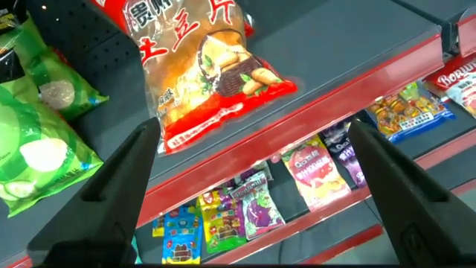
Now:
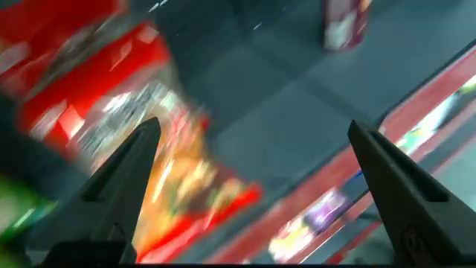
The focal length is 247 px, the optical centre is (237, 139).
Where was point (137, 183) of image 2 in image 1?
on the gripper
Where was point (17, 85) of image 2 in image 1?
out of view
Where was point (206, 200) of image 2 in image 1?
[238, 75]
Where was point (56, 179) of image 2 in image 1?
[114, 76]
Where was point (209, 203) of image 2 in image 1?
[241, 79]
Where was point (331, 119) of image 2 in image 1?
[391, 17]
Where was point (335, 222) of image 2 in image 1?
hidden
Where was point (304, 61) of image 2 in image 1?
out of view
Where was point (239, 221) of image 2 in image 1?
[270, 107]
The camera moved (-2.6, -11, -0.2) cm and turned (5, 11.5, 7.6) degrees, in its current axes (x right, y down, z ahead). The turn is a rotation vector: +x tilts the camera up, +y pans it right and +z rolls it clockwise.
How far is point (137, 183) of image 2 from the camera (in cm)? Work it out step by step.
In image 1: it moves with the camera, so can't triangulate
Estimated depth ~ 9.8 cm
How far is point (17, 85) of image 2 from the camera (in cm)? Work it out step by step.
In image 1: out of view, so can't triangulate
Estimated depth ~ 31.0 cm
